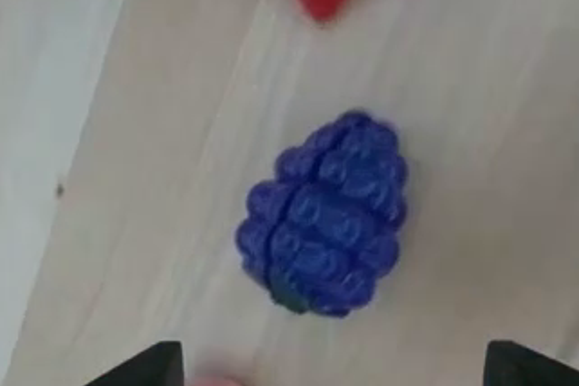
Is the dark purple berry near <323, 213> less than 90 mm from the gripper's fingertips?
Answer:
Yes
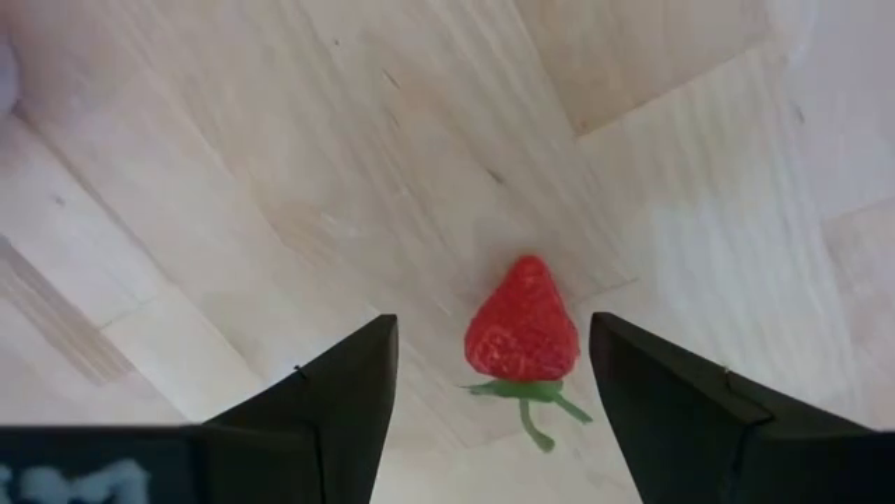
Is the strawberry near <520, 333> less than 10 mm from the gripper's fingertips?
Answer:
No
